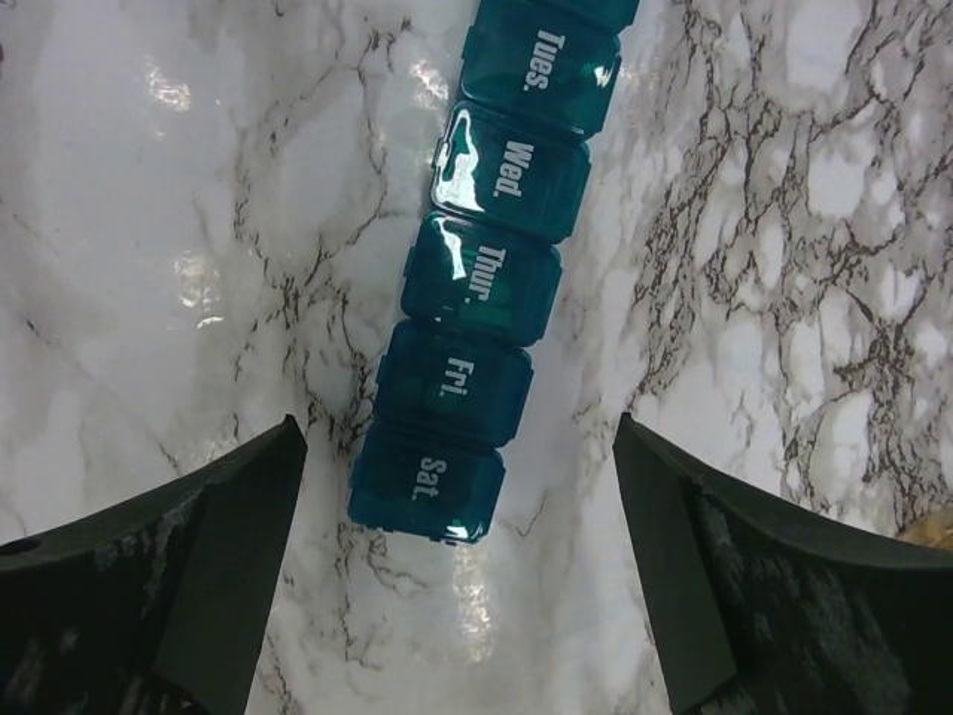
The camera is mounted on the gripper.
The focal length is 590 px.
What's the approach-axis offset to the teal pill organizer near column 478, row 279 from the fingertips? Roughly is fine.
The teal pill organizer near column 478, row 279: 3cm.
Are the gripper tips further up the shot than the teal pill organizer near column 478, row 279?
No.
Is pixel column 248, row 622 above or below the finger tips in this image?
In the image, pixel column 248, row 622 is below the finger tips.
